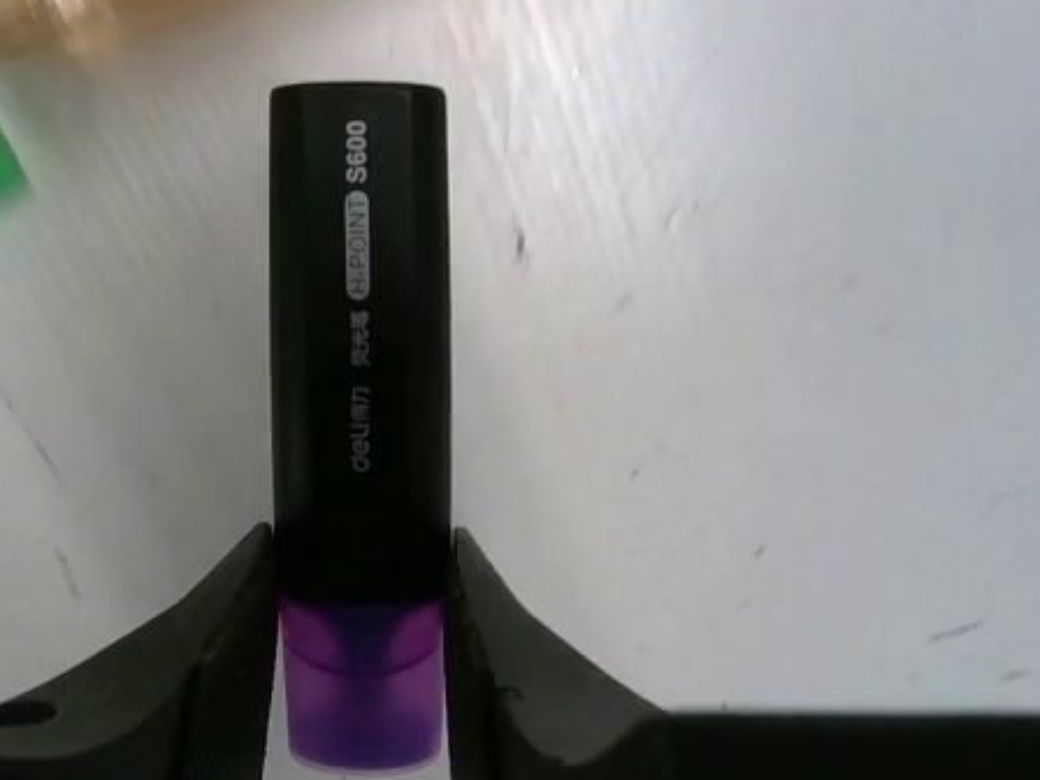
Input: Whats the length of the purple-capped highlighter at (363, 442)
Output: The maximum extent of the purple-capped highlighter at (363, 442) is roughly 10.3 cm.
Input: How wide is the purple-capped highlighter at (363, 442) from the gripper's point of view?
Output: The breadth of the purple-capped highlighter at (363, 442) is about 2.6 cm.
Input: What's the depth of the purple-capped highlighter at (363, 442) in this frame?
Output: From the viewpoint of this photo, the purple-capped highlighter at (363, 442) is 13.1 cm away.
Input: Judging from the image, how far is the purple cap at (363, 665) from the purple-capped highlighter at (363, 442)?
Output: The straight-line distance between the purple cap at (363, 665) and the purple-capped highlighter at (363, 442) is 3.5 cm.
